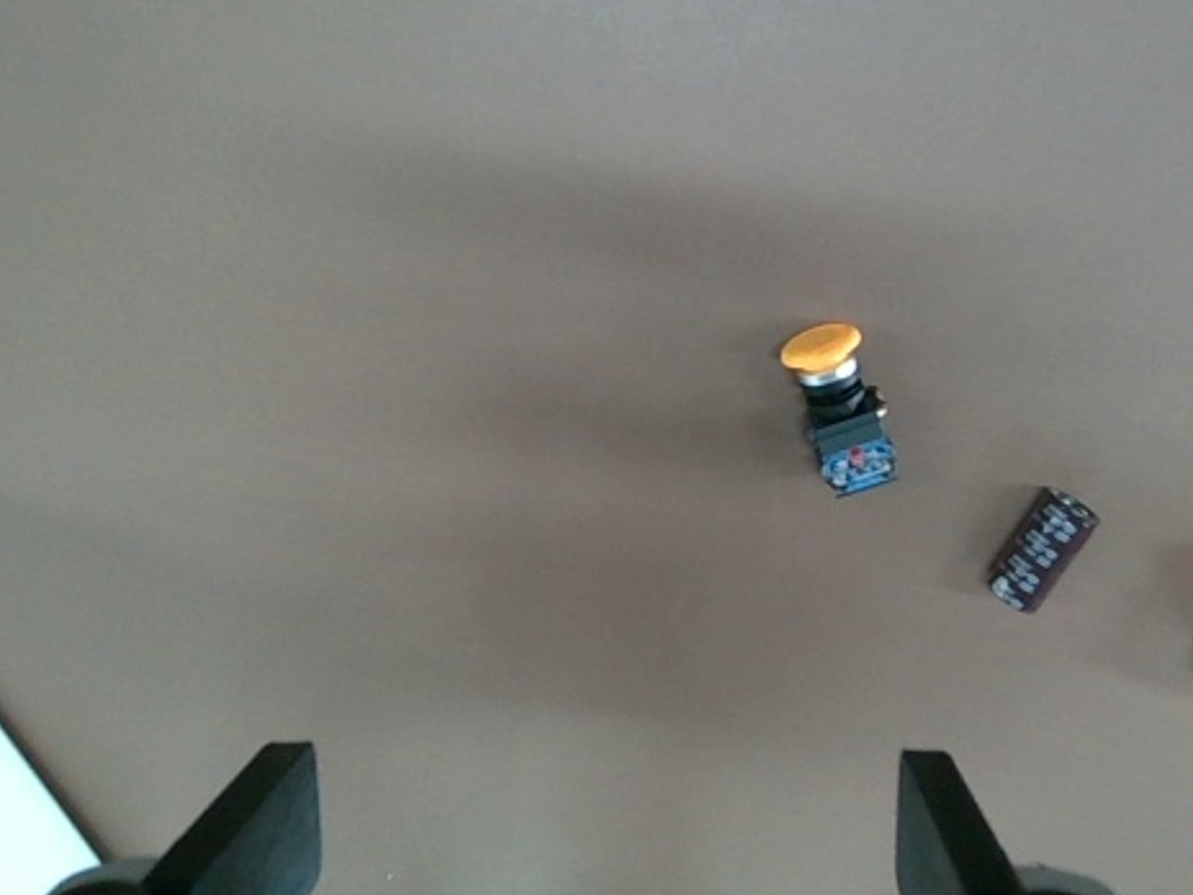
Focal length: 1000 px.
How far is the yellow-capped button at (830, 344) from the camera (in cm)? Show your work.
Real span ≈ 3.7 cm
Endpoints: (787, 366), (858, 331)
Span in pixels = √((858 − 787)² + (366 − 331)²) = 79 px
Distance = focal length × real span ÷ span in pixels = 1000 × 3.7 ÷ 79 = 46.8 cm
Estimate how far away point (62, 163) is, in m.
0.46
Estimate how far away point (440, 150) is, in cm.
45.7
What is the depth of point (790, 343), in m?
0.48
